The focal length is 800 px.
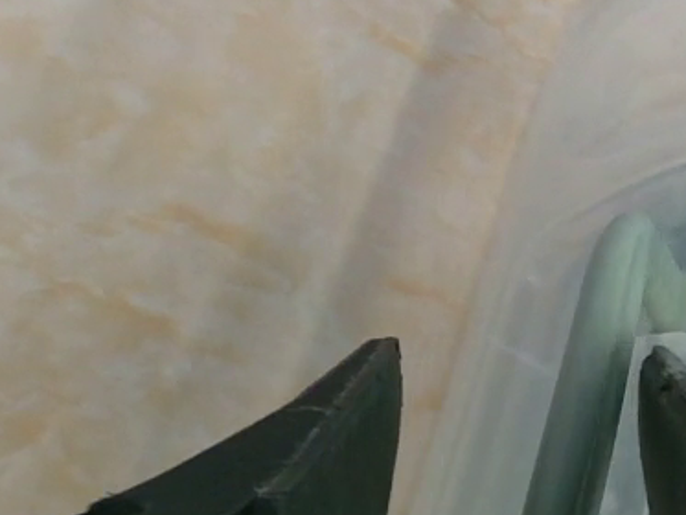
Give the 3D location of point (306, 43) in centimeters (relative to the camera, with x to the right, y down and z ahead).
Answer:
(-1.7, -11.0, 42.3)

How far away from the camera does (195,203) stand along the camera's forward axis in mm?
386

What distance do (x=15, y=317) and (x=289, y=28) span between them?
188 mm

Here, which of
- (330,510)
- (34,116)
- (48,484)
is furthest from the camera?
(34,116)

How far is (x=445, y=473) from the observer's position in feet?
1.304

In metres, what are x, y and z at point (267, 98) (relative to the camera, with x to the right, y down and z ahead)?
(-0.035, -0.078, 0.409)

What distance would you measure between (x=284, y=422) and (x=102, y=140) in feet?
0.975

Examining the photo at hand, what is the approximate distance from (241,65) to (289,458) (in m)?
0.338

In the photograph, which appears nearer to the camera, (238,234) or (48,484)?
(48,484)

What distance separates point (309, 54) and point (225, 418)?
0.612ft

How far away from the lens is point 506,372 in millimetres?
420

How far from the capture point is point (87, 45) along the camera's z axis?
1.265 feet

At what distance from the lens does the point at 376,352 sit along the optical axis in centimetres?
13.8

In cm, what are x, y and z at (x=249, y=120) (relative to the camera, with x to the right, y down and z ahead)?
(-4.3, -6.6, 40.3)

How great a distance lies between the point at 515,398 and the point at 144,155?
0.719 feet

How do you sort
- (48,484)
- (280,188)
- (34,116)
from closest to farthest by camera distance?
(48,484) < (34,116) < (280,188)

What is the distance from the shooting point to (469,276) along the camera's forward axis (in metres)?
0.425

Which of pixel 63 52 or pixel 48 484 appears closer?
pixel 48 484

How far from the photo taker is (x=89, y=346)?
359mm

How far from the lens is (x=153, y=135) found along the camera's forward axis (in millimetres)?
387

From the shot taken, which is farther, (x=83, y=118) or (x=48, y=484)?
(x=83, y=118)

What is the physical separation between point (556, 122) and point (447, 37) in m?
0.082

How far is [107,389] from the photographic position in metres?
0.358
